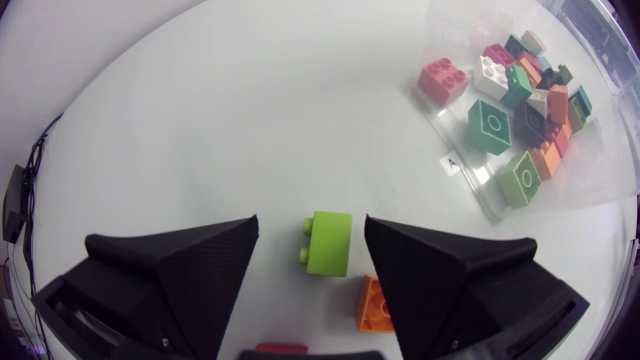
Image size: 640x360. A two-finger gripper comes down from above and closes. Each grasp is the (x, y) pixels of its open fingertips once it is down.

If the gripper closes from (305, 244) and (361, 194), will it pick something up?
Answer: No

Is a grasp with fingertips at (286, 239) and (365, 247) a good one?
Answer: Yes

